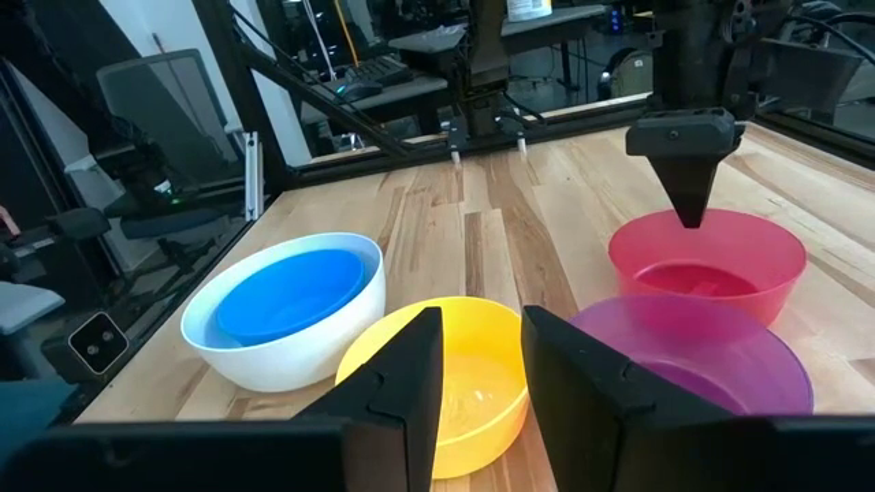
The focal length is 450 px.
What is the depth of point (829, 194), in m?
0.414
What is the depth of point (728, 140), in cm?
26.1
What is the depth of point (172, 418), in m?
0.322
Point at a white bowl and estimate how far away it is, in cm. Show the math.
Position in the image: (274, 358)
Edge pixels: (199, 352), (384, 278)
Apparent span = √((384 - 199)² + (352 - 278)²) = 199 px
True span ≈ 13.3 cm
Depth = focal length · true span / apparent span = 450 · 13.3 / 199 = 30.1 cm
